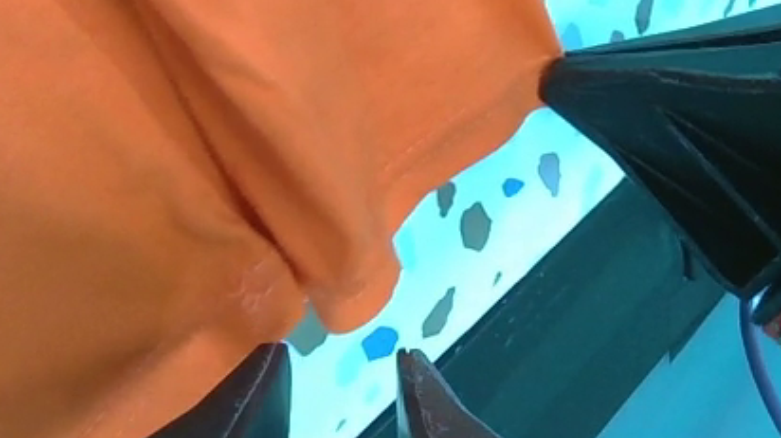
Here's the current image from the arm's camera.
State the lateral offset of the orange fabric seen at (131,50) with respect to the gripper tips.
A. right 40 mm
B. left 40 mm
B
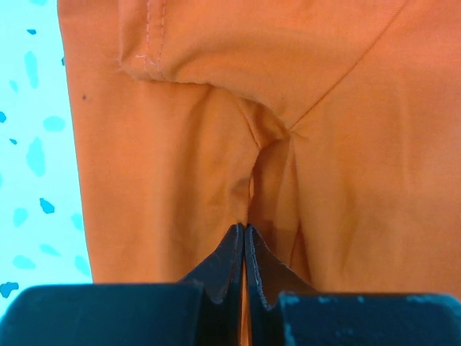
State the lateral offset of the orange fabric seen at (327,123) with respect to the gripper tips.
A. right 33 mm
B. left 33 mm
A
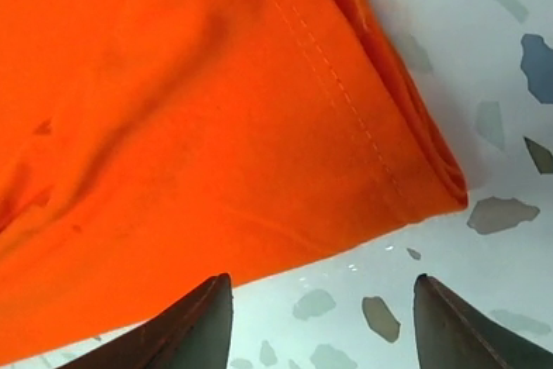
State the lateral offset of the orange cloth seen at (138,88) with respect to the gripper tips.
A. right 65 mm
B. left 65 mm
B
